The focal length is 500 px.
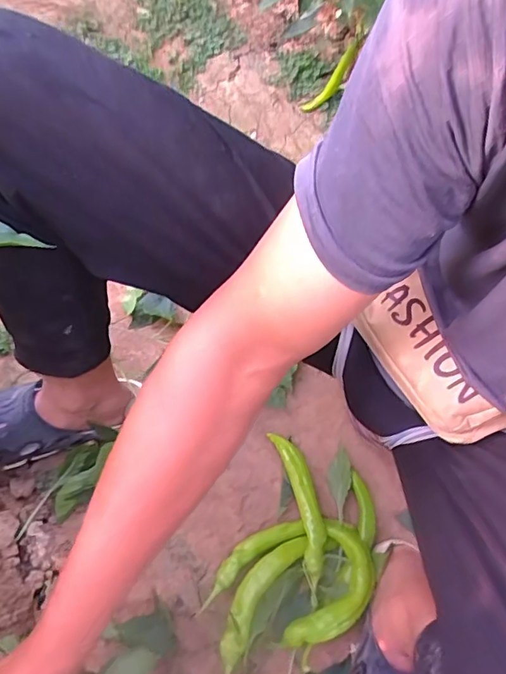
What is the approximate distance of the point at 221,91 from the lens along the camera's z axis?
1099 millimetres

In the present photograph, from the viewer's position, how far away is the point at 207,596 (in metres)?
0.670

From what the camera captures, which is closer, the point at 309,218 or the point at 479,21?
the point at 479,21

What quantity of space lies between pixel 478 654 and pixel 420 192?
30.7 cm

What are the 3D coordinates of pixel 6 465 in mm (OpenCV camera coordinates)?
(-350, 183, 713)

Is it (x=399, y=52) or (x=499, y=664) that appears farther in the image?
(x=499, y=664)

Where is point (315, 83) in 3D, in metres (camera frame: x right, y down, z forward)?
(0.132, -0.532, 1.053)

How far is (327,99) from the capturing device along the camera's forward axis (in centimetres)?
102.9

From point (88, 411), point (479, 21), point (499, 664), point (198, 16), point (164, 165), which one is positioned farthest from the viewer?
point (198, 16)

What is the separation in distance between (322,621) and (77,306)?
0.475 meters

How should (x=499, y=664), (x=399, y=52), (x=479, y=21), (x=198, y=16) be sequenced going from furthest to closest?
(x=198, y=16)
(x=499, y=664)
(x=399, y=52)
(x=479, y=21)

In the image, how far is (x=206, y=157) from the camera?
406 mm

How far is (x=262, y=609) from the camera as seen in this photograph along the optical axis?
2.125 ft

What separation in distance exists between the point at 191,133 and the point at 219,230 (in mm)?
79

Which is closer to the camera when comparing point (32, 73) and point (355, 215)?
point (355, 215)

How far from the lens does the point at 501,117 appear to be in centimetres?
21.2

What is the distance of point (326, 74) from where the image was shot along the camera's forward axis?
105.5 centimetres

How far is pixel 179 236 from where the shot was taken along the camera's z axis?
1.364 ft

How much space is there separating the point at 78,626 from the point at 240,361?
21.5 centimetres

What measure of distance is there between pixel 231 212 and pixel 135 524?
0.257m

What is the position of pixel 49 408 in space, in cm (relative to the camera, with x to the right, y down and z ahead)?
(-26.7, 9.3, 65.9)

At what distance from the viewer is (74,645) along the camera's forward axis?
347 mm

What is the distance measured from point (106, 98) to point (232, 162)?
0.107 meters
